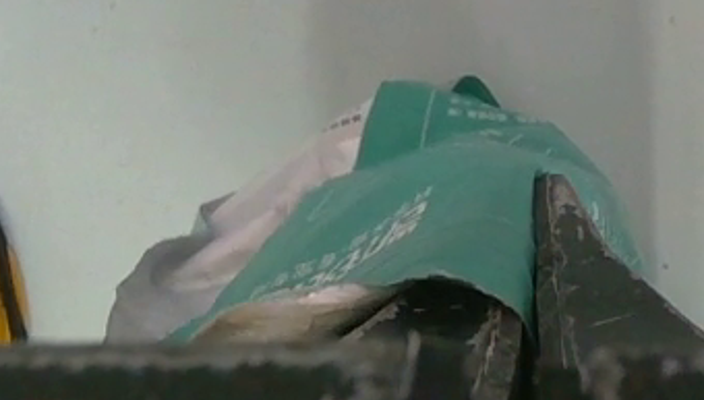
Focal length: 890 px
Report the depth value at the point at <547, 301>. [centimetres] Approx. 9.1cm
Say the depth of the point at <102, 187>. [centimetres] Approx. 48.8cm
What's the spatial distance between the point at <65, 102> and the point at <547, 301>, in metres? Approx. 0.437m
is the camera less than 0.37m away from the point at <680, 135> No
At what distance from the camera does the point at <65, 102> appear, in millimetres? Approx. 491mm
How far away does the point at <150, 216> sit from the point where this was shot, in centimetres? Approx. 48.7cm
